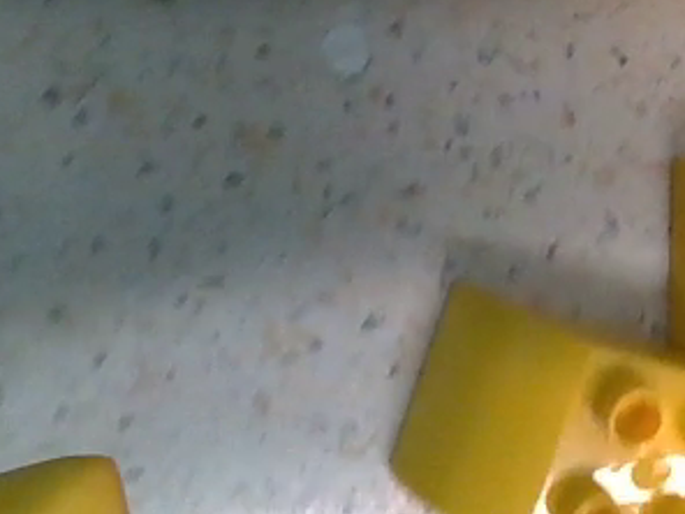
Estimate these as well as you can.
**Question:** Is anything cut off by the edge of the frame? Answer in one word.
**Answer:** Yes

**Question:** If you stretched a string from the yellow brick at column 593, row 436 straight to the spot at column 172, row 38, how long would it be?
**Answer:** 0.080 m

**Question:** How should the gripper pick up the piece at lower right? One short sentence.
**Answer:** Close the jaws on its opposite flat sides and avoid pinching the round studs.

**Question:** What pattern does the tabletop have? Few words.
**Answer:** dark and tan speckles on a pale surface

